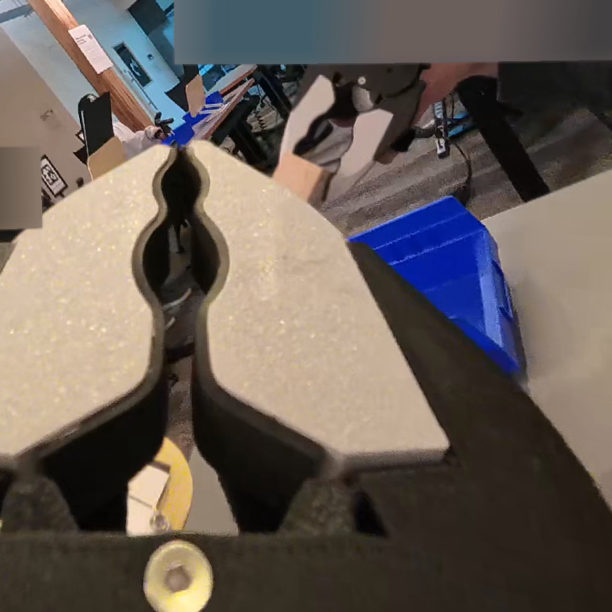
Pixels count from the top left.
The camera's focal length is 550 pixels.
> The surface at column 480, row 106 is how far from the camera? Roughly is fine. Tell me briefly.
Close to 1.79 metres.
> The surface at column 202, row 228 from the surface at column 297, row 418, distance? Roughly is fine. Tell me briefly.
It comes to 0.04 metres.
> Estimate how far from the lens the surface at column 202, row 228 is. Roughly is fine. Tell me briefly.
It's roughly 0.10 metres from the lens.
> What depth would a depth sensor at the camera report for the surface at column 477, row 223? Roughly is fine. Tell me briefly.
Looks like 0.68 metres.
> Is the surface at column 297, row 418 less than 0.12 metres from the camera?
yes
